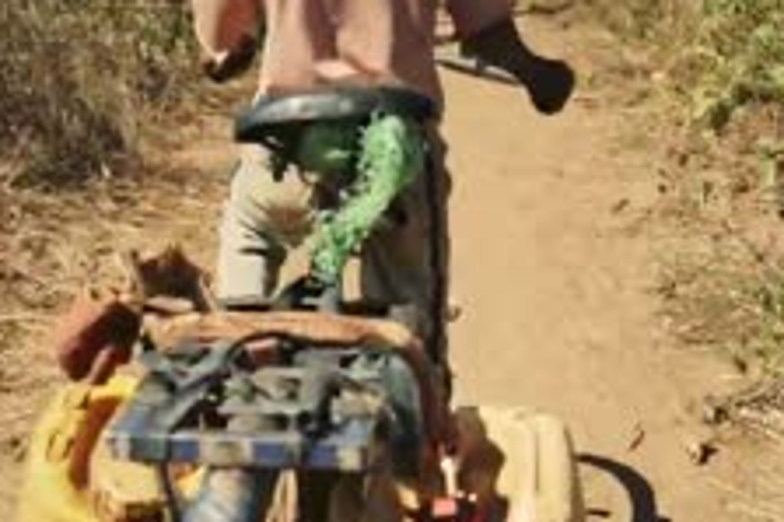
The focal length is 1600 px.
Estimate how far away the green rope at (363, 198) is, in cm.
255.7
